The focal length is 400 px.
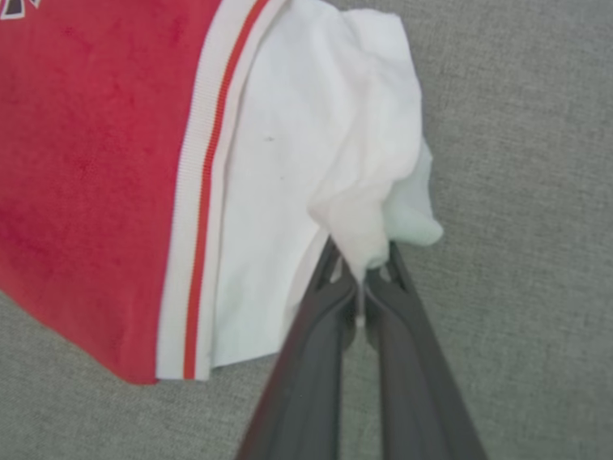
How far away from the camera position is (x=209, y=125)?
0.481ft

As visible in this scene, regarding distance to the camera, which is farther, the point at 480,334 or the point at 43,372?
the point at 43,372

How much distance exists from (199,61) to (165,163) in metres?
0.04

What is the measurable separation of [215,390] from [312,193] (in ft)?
0.26

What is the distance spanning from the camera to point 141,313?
5.78 inches

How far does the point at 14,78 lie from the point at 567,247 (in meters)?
0.23

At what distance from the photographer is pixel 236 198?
0.15 metres

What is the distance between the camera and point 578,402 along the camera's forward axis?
0.13 metres

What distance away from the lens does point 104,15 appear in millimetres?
159

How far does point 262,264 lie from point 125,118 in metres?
0.08

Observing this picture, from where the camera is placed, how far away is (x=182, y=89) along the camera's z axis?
14.8cm

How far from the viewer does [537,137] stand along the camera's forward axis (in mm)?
143

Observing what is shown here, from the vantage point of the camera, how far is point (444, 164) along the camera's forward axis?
0.14 meters

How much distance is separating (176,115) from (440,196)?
0.10 m

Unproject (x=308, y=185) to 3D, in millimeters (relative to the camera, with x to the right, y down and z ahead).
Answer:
(1, -16, 141)

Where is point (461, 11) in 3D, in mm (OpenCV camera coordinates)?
(65, -92, 153)

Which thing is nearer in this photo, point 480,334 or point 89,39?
point 480,334

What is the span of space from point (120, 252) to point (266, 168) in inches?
2.39

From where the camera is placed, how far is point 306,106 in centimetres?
14.1

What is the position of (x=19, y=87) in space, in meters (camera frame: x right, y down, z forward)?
(-0.113, -0.057, 0.163)
